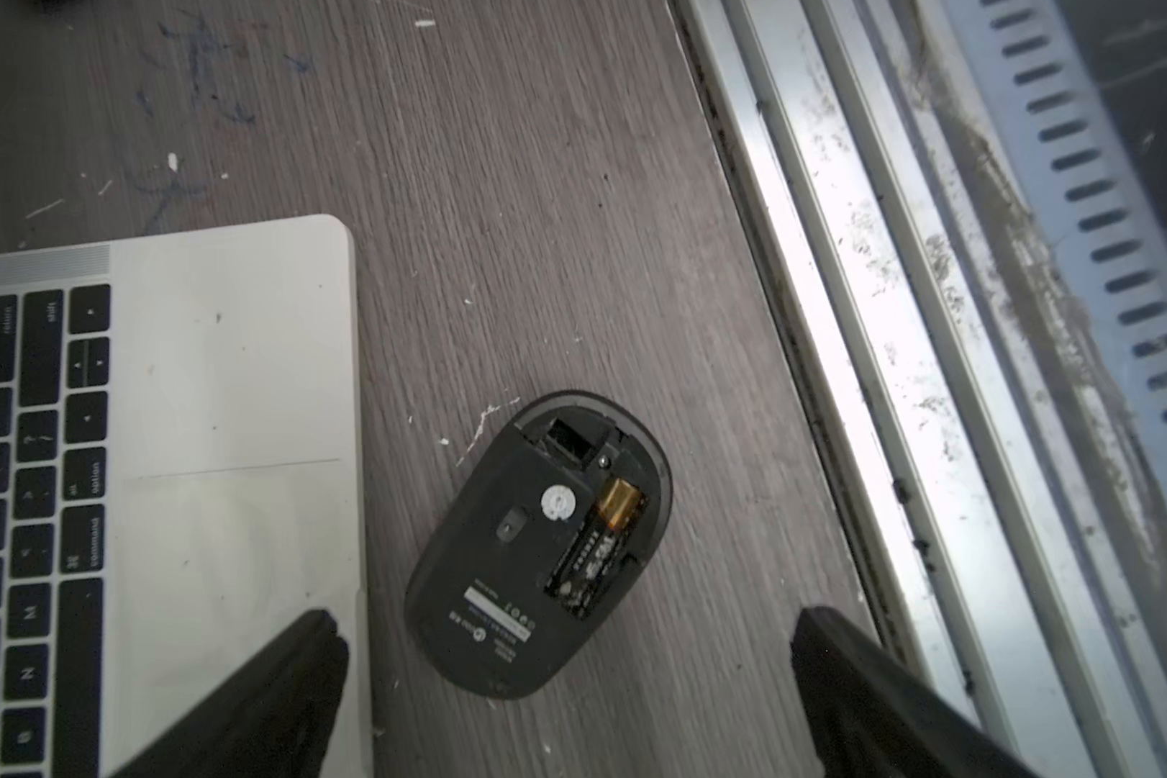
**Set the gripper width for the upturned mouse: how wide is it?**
2.3 inches

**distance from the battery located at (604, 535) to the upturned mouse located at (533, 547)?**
0.9 inches

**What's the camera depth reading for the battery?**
5.8 inches

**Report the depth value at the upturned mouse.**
5.7 inches

